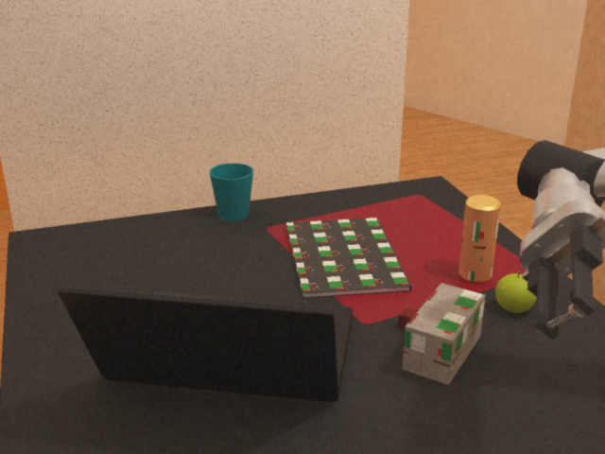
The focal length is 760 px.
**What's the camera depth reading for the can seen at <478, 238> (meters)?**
1.183 meters

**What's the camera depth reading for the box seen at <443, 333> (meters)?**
0.973 meters

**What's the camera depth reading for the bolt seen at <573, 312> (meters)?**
0.683 meters

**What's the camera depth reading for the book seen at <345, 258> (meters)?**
1.275 meters

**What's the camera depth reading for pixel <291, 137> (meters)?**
1.732 meters

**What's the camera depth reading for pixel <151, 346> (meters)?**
0.915 meters

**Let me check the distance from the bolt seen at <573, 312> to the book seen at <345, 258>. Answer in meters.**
0.616 meters

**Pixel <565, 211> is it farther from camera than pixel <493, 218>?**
Nope

